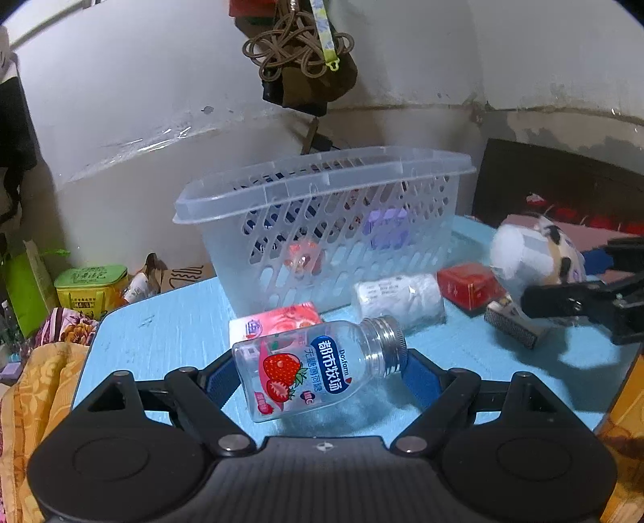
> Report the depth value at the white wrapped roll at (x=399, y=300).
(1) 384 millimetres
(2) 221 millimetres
(2)
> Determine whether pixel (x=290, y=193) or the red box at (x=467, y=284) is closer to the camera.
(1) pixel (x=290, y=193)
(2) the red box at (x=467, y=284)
(1)
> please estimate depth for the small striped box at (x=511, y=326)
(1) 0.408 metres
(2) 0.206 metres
(2)
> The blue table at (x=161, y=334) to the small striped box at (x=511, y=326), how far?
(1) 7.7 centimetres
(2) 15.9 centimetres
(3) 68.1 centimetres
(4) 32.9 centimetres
(4)
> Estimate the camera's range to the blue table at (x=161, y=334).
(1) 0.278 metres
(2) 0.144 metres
(1)
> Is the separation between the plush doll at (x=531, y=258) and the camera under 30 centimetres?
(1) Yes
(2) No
(1)
